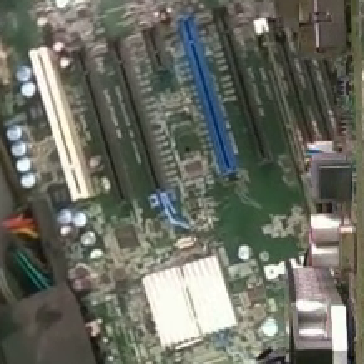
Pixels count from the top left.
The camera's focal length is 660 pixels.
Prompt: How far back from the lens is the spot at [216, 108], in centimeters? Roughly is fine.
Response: 37 centimeters.

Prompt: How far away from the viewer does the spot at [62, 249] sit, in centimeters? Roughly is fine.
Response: 38 centimeters.

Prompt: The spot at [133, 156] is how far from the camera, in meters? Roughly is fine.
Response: 0.38 meters.

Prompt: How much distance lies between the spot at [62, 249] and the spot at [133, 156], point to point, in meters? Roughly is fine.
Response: 0.07 meters.

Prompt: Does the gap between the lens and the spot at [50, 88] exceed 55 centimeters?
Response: No.

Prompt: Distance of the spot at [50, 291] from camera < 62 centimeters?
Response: Yes.

